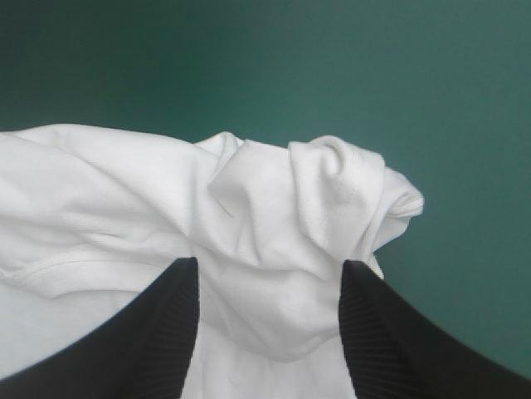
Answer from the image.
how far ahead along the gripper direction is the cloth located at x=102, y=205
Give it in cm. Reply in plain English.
The cloth located at x=102, y=205: 13.6 centimeters.

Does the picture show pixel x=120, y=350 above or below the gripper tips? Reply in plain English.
Pixel x=120, y=350 appears below the gripper tips in the picture.

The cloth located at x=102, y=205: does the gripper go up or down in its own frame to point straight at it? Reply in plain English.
It's down in the gripper's frame.

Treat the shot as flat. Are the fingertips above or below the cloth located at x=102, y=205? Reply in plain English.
The fingertips appear below the cloth located at x=102, y=205 in the shot.

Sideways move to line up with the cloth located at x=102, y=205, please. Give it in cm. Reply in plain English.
It's 10.5 centimeters left.

